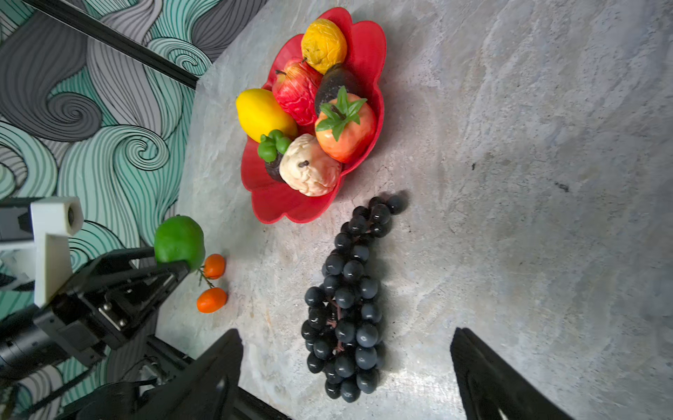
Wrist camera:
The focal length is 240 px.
1. Tell me if the gripper is on the right or left side of the fruit bowl at <277, 200> as shown in the photo.
right
2. If the gripper travels 13 centimetres the way it's pointing, do its fingertips stop short of the point level with the lemon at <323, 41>?
yes
3. Toward the fruit bowl at <277, 200>, does the lemon need to move up or down in the image?
down
4. Which horizontal direction in the frame should the gripper slide to get away from the lemon?
right
